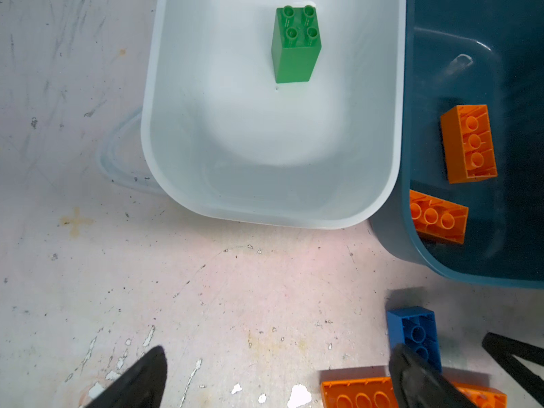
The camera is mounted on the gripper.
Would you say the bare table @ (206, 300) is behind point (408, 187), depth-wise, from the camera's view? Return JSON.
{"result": true}

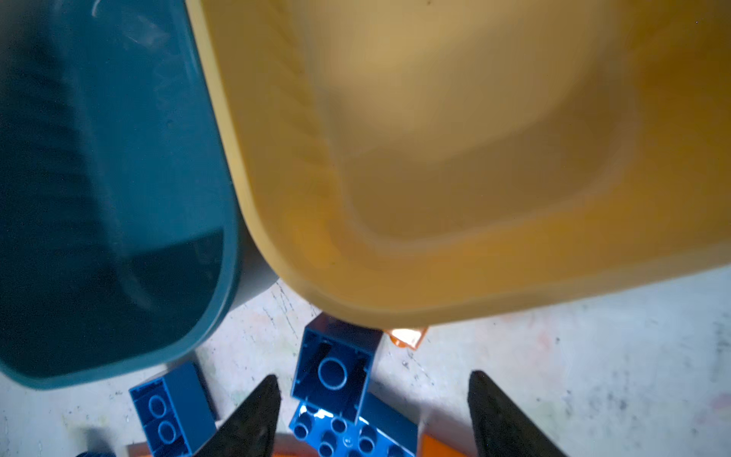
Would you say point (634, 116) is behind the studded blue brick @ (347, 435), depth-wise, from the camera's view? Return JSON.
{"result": false}

